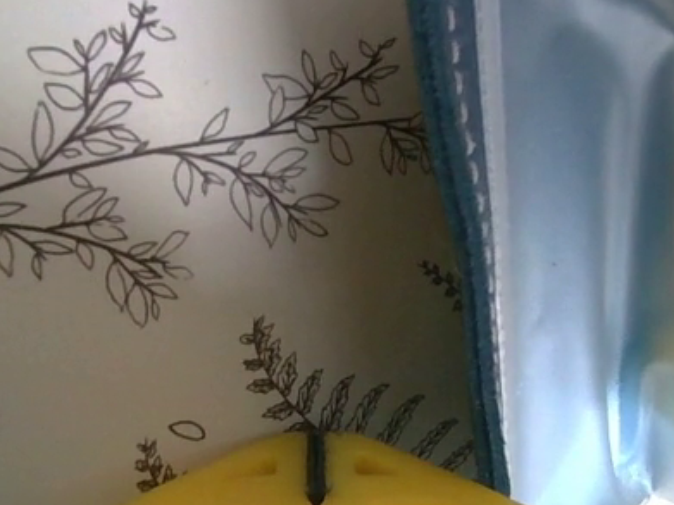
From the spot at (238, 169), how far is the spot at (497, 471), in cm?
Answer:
4.9 cm
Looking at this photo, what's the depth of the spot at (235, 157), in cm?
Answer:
7.9 cm
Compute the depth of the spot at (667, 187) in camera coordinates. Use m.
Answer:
0.100 m
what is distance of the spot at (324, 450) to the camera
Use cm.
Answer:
8.4 cm
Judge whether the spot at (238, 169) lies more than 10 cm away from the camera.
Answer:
No
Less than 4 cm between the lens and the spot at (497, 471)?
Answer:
No
